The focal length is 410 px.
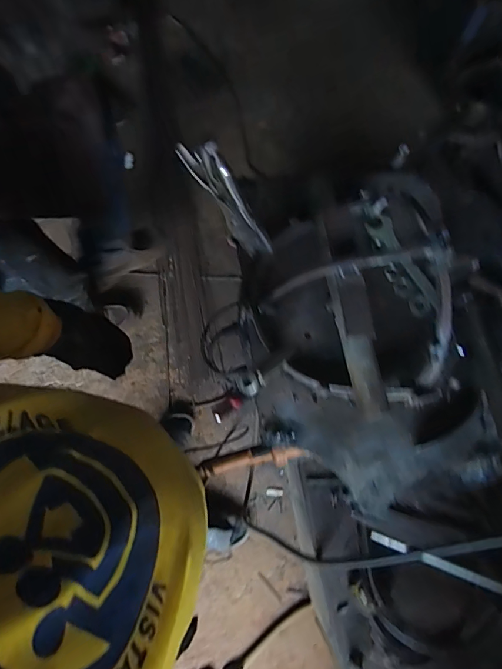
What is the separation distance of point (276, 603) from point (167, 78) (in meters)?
1.876

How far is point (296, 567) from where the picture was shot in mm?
1175

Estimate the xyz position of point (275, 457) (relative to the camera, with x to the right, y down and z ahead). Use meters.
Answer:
(0.043, 0.214, 0.726)

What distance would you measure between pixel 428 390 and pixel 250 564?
97.0cm

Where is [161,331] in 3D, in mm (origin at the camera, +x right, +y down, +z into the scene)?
(-296, -11, 1378)

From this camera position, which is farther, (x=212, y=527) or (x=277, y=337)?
(x=212, y=527)

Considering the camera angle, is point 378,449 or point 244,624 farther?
point 244,624

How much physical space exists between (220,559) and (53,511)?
1.094m

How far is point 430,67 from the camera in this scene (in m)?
1.472

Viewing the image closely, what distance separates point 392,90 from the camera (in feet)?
5.000

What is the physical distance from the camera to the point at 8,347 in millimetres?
440

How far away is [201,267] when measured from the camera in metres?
1.423

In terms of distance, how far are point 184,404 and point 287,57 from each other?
1437mm

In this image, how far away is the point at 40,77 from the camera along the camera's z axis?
1.549 ft

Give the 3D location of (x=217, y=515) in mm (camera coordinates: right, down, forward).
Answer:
(-97, 520, 1195)

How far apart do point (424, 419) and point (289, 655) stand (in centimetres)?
100.3

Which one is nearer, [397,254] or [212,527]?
[397,254]

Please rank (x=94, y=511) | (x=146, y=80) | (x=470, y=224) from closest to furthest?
(x=94, y=511)
(x=470, y=224)
(x=146, y=80)

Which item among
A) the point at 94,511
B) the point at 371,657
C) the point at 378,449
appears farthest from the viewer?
the point at 371,657

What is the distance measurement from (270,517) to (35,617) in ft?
3.712

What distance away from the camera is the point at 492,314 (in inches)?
20.00

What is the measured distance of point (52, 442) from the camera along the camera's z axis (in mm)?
261

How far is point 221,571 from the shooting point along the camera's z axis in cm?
117.5
